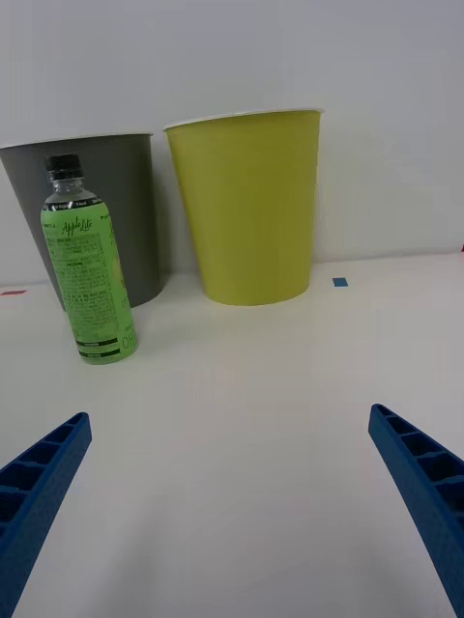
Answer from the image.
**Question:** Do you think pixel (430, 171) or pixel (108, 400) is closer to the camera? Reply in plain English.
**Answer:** I'd say pixel (108, 400).

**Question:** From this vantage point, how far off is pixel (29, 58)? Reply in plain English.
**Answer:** I'd estimate 0.538 metres.

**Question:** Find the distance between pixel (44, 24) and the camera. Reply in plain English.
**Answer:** 0.518 metres, roughly.

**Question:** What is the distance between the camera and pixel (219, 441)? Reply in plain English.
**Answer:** Somewhere near 0.278 metres.

